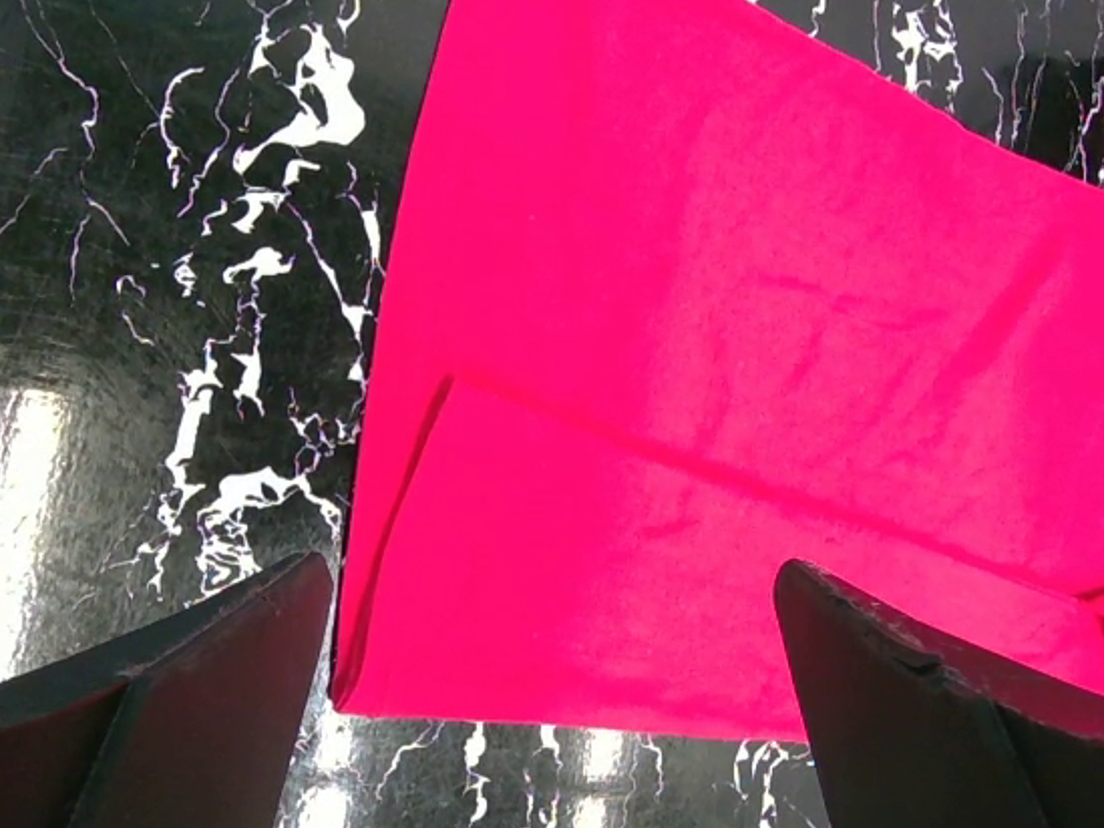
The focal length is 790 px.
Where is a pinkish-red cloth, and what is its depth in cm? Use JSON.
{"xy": [726, 316], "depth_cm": 34.7}
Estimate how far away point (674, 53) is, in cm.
32.4
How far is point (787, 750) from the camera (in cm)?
38.4
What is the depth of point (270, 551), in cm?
27.6
